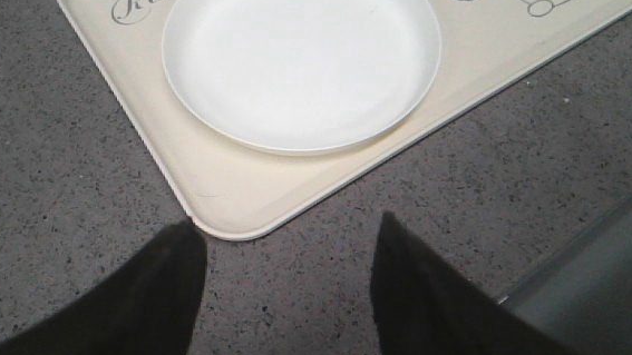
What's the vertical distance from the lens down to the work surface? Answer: The camera is at 28.3 cm.
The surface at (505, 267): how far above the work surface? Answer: Its height is 0.0 cm.
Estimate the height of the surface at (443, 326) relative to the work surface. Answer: It's 19.6 cm up.
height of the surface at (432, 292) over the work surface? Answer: It's 19.3 cm up.
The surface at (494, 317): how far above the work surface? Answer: Its height is 19.8 cm.
